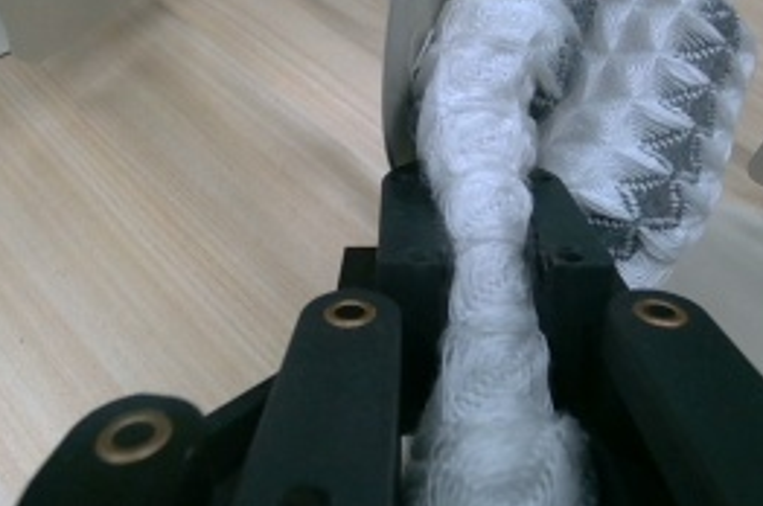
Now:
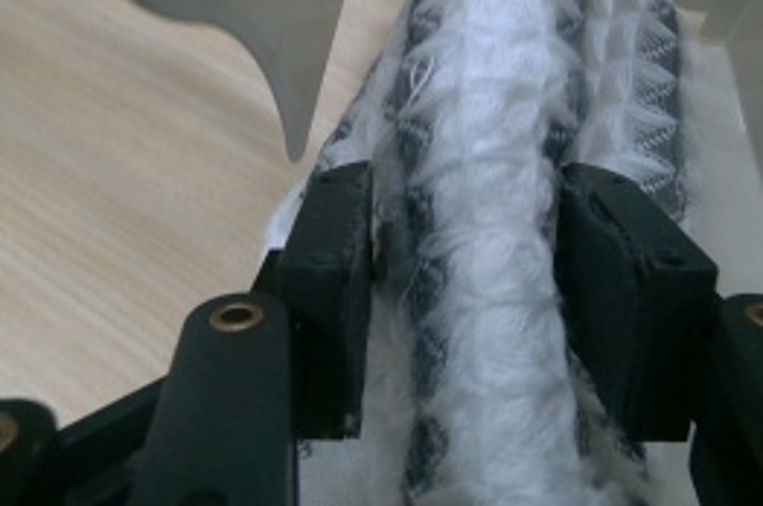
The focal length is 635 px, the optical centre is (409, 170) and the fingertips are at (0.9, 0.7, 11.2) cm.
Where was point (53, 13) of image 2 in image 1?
[240, 89]
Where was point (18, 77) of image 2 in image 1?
[208, 137]
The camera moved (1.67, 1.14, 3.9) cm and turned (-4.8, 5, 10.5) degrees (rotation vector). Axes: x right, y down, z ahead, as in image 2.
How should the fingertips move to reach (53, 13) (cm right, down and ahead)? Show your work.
Same point in image 1: (240, 89)
Lens distortion: small
Without the rotation = (240, 89) rotated by (4.8, -5, -10.5) degrees = (159, 70)
Disparity in x = 159 - 53 = 106 px
Pixels from centre = 159 - 409 = -250 px
Depth = (focal length * move right - pixels from centre * move ahead) / disparity = (635 * 1.67 - (-250) * 3.9) / 106 = (1060.45 - (-975)) / 106 = 2035.45 / 106 = 19.2 cm
Right of the camera = (x - centre x) * depth / focal length = (53 - 409) * 19.2 / 635 = -10.8 cm
Down from the camera = (y - centre y) * depth / focal length = (13 - 170) * 19.2 / 635 = -4.7 cm
From the fingertips = (right, down, depth) - fingertips = (-10.8, -4.7, 19.2) - (0.9, 0.7, 11.2) = (-11.7, -5.4, 8.0) cm
Is that point where the fingertips would close? no
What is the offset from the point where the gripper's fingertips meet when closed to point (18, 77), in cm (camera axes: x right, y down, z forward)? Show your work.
Same point in image 1: (208, 137)
Lens distortion: small
Without the rotation = (208, 137) rotated by (4.8, -5, -10.5) degrees = (136, 126)
Disparity in x = 136 - 18 = 118 px
Pixels from centre = 136 - 409 = -273 px
Depth = (focal length * move right - pixels from centre * move ahead) / disparity = (635 * 1.67 - (-273) * 3.9) / 118 = (1060.45 - (-1064.7)) / 118 = 2125.15 / 118 = 18.0 cm
Right of the camera = (x - centre x) * depth / focal length = (18 - 409) * 18.0 / 635 = -11.1 cm
Down from the camera = (y - centre y) * depth / focal length = (77 - 170) * 18.0 / 635 = -2.6 cm
From the fingertips = (right, down, depth) - fingertips = (-11.1, -2.6, 18.0) - (0.9, 0.7, 11.2) = (-12.0, -3.3, 6.8) cm
Is that point where the fingertips would close? no
